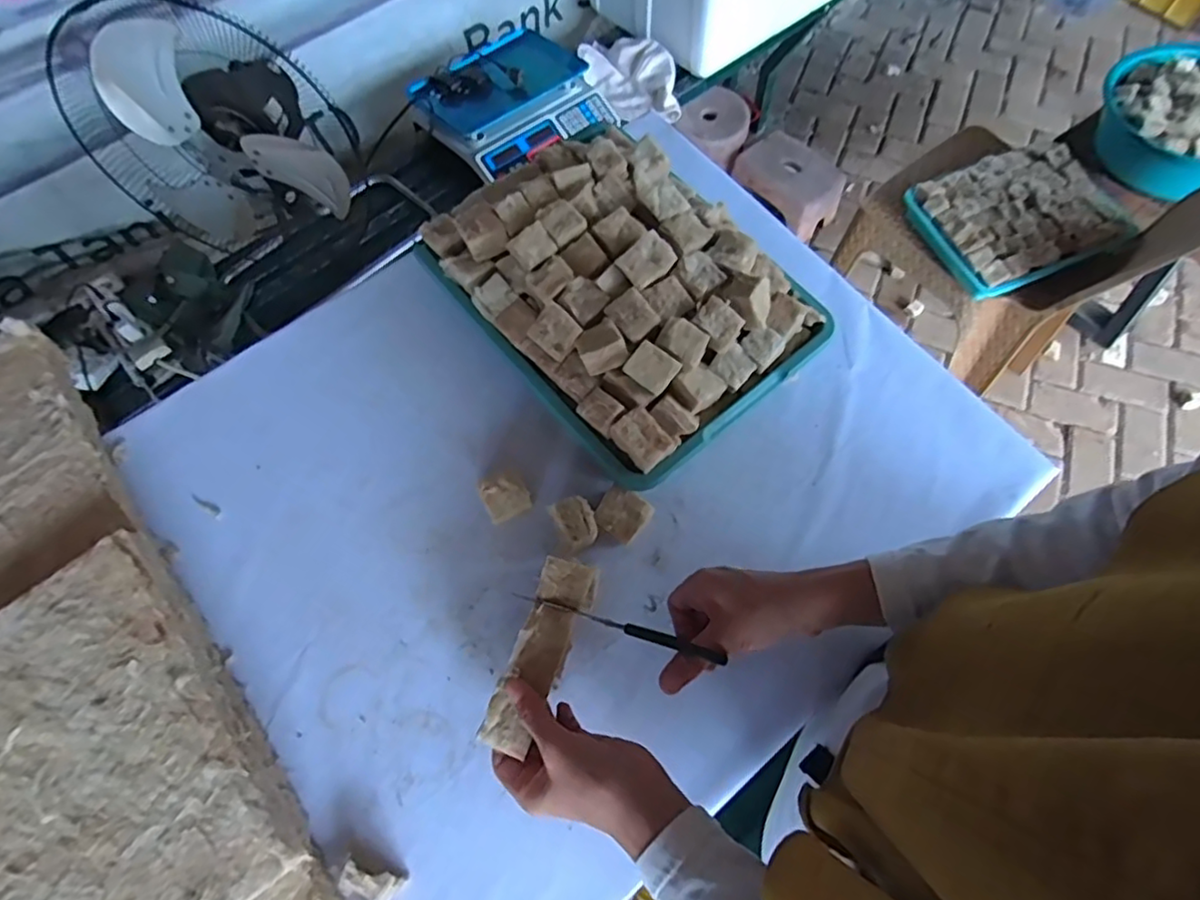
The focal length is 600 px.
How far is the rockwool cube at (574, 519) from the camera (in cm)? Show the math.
Opposite edges: (564, 498), (588, 546)
Physical size ≈ 4.7 cm
Apparent size = √((588 − 564)² + (546 − 498)²) = 54 px
Distance from the camera = focal length × physical size ÷ apparent size = 600 × 4.7 ÷ 54 = 52.2 cm
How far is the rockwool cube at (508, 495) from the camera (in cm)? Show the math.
Opposite edges: (494, 472), (515, 517)
Physical size ≈ 4.4 cm
Apparent size = √((515 − 494)² + (517 − 472)²) = 50 px
Distance from the camera = focal length × physical size ÷ apparent size = 600 × 4.4 ÷ 50 = 52.8 cm
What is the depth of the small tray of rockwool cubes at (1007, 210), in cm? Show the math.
Opposite edges: (931, 251), (1095, 180)
Physical size ≈ 33.7 cm
Apparent size = √((1095 − 931)² + (251 − 180)²) = 179 px
Distance from the camera = focal length × physical size ÷ apparent size = 600 × 33.7 ÷ 179 = 113.0 cm
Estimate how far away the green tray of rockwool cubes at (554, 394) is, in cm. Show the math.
Opposite edges: (467, 314), (831, 314)
Physical size ≈ 34.3 cm
Apparent size = 831 − 467 = 364 px
Distance from the camera = focal length × physical size ÷ apparent size = 600 × 34.3 ÷ 364 = 56.5 cm
